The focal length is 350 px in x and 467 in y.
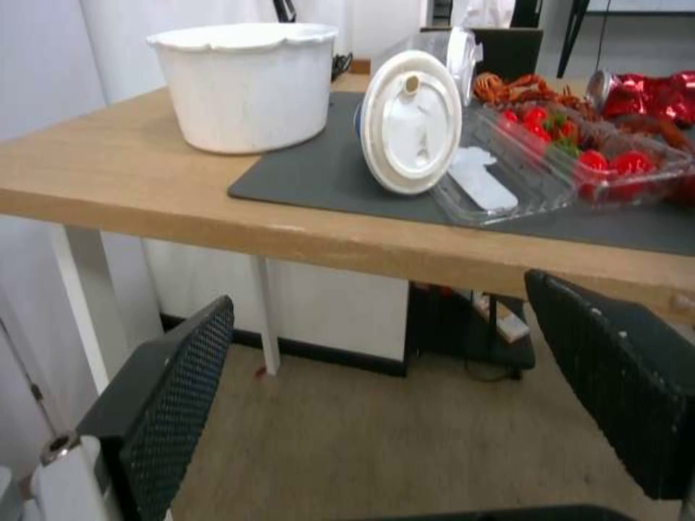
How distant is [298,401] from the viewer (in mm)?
1089

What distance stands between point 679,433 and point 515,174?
29.3 cm

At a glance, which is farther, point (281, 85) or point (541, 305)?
point (281, 85)

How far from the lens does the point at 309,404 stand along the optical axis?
1.08 meters

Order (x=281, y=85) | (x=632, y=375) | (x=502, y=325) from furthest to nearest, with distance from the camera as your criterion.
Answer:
1. (x=502, y=325)
2. (x=281, y=85)
3. (x=632, y=375)

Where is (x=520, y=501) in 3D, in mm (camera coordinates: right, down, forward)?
(441, 456, 889)

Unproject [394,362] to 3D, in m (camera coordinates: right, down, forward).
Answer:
(0.157, 0.243, 1.146)

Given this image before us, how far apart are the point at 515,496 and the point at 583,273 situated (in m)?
0.84

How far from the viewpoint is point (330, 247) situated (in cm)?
27.7

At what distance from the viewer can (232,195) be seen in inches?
12.97

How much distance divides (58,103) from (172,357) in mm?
1123

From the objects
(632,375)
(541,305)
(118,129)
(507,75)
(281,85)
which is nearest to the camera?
(632,375)

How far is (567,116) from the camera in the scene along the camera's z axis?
1.351 ft

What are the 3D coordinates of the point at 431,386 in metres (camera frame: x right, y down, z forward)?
(0.275, 0.300, 1.137)

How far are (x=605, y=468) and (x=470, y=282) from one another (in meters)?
1.00

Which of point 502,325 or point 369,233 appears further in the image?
point 502,325

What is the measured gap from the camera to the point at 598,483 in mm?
915

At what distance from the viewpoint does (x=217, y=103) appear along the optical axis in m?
0.38

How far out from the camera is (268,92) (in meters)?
0.38

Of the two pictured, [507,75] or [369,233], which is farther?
[507,75]

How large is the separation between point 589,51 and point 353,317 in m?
2.33

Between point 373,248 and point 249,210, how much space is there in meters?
0.12

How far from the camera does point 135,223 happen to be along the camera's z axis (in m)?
0.32
